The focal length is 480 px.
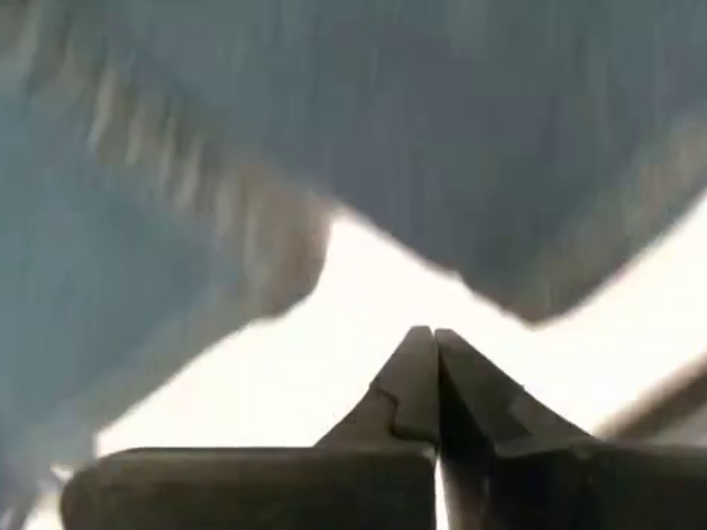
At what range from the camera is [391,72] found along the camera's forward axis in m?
0.107

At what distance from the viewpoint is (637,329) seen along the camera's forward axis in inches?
5.62

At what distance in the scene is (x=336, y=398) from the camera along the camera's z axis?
0.525 ft

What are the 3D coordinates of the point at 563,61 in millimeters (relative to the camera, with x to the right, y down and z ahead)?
(47, -46, 104)

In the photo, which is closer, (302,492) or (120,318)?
(302,492)

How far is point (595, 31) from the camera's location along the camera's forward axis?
0.100m

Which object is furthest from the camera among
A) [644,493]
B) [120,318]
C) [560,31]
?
[120,318]

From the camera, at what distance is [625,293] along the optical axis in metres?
0.136

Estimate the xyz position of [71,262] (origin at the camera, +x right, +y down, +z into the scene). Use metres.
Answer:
(-0.076, -0.001, 0.134)

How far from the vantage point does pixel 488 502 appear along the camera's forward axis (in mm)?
61

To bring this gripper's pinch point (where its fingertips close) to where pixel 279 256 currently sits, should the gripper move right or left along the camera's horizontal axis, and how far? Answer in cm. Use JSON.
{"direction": "left", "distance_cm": 3.8}

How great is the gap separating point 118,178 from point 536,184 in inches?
4.14

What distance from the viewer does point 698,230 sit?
12.4cm

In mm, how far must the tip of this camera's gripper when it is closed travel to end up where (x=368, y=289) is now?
34

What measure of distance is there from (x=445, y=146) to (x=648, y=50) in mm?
49

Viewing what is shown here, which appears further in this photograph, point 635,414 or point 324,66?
point 635,414

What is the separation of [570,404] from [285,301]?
0.343 ft

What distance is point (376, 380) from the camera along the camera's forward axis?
7.7cm

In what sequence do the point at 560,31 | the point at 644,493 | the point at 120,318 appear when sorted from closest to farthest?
the point at 644,493, the point at 560,31, the point at 120,318

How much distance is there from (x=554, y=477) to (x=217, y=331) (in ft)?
0.389

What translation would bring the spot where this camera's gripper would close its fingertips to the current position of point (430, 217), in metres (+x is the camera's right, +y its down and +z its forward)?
(0.003, -0.032, 0.017)

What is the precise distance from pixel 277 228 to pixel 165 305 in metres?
0.042

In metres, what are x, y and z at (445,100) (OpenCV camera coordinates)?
(0.021, -0.038, 0.110)

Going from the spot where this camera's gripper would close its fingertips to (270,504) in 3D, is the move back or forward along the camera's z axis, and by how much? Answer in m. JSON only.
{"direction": "back", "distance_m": 0.073}

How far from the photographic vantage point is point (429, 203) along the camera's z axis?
12.3 cm

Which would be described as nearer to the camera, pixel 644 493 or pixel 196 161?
pixel 644 493

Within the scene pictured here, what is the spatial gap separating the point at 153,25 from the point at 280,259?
6.2cm
